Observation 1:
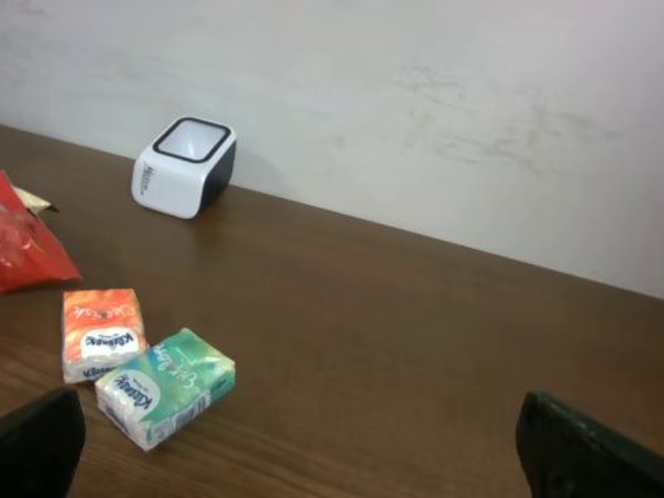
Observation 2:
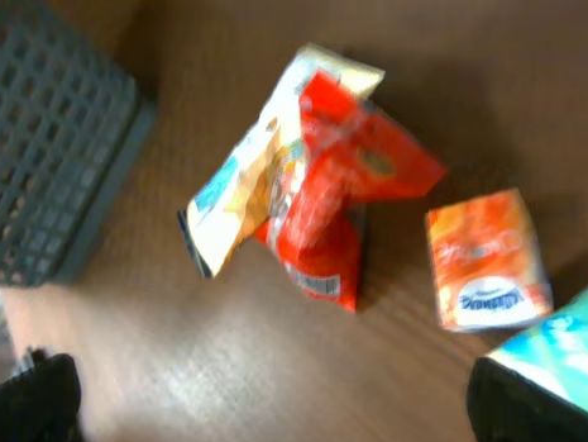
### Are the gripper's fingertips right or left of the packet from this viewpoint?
Left

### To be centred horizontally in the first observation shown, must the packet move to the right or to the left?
Right

